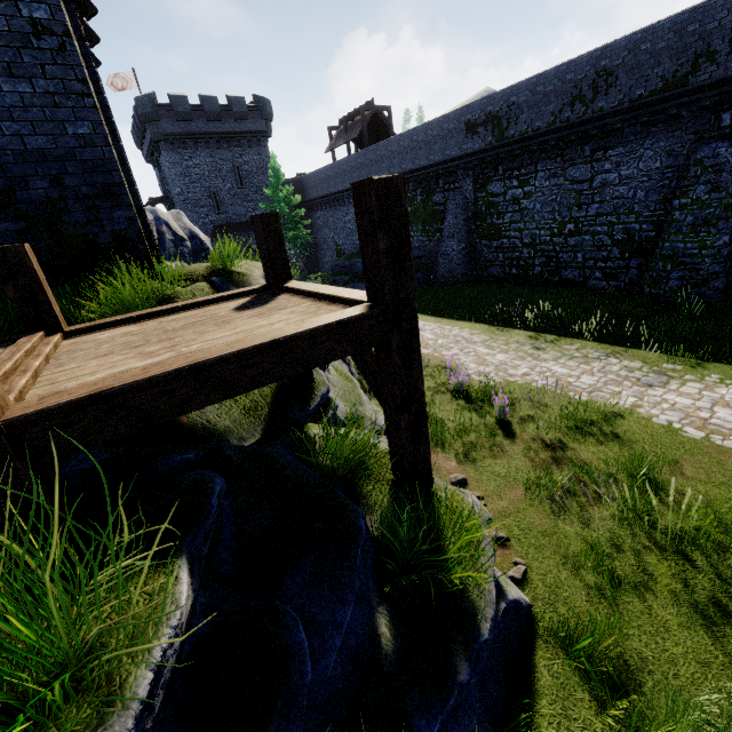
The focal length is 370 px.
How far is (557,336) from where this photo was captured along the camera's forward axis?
42.4 feet

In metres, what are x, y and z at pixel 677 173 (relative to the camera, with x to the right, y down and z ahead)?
(12.91, -7.98, 15.16)

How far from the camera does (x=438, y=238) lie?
27.5m

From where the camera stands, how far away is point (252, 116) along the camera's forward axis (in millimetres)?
35219

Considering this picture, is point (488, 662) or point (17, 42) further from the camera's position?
point (17, 42)

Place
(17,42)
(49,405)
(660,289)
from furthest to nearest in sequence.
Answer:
(660,289) → (17,42) → (49,405)

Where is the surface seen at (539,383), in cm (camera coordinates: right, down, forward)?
(468, 48, 988)

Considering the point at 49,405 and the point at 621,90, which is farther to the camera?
the point at 621,90

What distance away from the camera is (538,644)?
4.16 meters

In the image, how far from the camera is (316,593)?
8.87 feet

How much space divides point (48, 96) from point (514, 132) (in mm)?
20848

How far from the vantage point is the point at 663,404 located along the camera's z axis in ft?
26.8

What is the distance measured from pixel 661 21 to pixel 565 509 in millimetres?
18979

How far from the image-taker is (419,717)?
245 centimetres

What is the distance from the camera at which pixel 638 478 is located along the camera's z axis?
19.5ft

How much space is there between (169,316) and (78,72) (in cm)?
460

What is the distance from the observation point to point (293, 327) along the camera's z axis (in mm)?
3004

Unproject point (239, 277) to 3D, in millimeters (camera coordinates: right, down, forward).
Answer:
(-2421, -1698, 7012)

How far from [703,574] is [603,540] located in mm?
1076

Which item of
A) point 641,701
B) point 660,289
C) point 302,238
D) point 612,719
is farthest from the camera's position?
point 302,238

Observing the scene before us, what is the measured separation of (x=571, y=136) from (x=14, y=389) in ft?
73.9

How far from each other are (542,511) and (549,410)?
3.34 meters
